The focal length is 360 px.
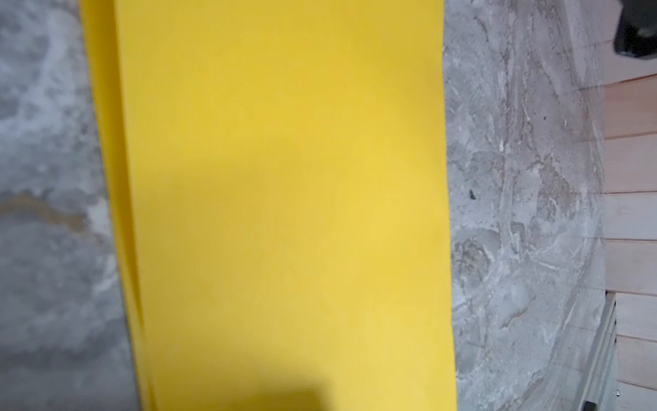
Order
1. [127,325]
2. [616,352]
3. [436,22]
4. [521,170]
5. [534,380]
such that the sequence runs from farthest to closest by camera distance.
[616,352]
[534,380]
[521,170]
[436,22]
[127,325]

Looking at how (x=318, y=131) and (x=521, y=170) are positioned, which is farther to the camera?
(x=521, y=170)

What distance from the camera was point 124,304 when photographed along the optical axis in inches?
2.43

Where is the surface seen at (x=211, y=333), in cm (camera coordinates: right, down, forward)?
(-2.3, 2.4, 7.1)

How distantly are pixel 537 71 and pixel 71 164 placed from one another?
0.25 m

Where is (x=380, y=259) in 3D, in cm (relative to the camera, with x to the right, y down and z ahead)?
(1.6, 1.6, 10.9)

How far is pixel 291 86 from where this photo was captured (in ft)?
0.28

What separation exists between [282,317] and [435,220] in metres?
0.07

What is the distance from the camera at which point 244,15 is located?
0.254 feet

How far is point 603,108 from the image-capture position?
0.40 meters

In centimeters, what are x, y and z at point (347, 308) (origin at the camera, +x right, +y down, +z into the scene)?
(0.5, 2.7, 9.9)

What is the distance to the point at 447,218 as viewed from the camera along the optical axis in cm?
14.1

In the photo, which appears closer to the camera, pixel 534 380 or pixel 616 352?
pixel 534 380

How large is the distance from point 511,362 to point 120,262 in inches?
8.18

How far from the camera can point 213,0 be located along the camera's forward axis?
0.239 feet

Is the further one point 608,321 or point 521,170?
point 608,321

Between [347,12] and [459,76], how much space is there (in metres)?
0.07

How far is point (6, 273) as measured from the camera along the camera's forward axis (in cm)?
5.1

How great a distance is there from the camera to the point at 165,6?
0.07m

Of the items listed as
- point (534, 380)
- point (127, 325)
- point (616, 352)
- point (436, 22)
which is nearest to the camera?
point (127, 325)

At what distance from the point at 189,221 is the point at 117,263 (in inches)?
0.53

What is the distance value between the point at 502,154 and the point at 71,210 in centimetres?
18.2

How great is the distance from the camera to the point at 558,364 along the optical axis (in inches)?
10.89
